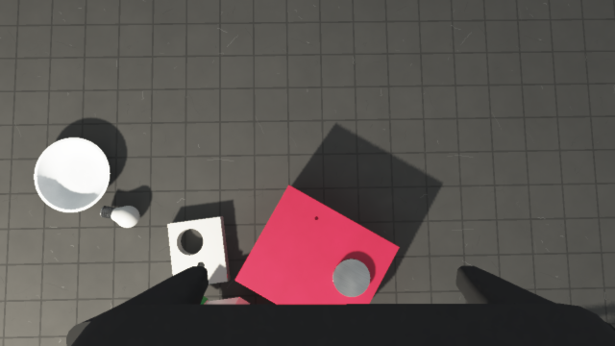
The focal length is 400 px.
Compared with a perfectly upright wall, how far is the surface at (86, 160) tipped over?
87°
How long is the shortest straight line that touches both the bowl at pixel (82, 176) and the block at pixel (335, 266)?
18.4 cm
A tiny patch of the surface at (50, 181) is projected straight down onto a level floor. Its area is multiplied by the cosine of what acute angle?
40°
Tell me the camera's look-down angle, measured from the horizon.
85°
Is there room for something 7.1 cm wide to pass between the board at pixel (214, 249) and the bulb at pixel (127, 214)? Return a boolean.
false
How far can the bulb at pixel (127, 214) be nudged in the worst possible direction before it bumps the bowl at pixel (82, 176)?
0.8 cm
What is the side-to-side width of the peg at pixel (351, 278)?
3.9 cm
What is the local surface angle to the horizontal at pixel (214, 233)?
0°
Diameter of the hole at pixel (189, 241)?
3.1 cm
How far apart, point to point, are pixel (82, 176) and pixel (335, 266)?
32.1 cm
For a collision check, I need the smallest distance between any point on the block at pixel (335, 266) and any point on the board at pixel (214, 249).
1.5 cm
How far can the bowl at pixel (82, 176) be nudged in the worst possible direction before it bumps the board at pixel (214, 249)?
8.1 cm
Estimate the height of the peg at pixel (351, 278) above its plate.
0.6 cm
